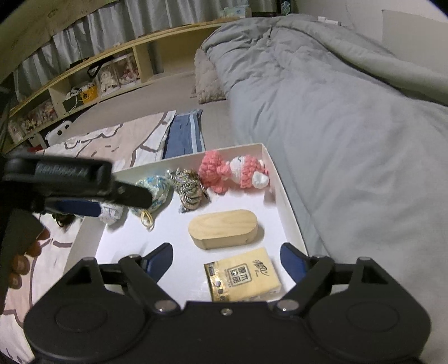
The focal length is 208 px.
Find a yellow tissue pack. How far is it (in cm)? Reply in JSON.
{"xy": [242, 276], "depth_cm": 21.0}
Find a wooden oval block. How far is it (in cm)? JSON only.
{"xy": [222, 230], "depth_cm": 26.4}
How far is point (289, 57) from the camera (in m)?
0.482
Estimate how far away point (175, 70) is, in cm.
118.1
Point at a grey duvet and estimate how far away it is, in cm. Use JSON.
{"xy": [350, 139], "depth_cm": 20.4}
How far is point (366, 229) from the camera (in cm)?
14.3
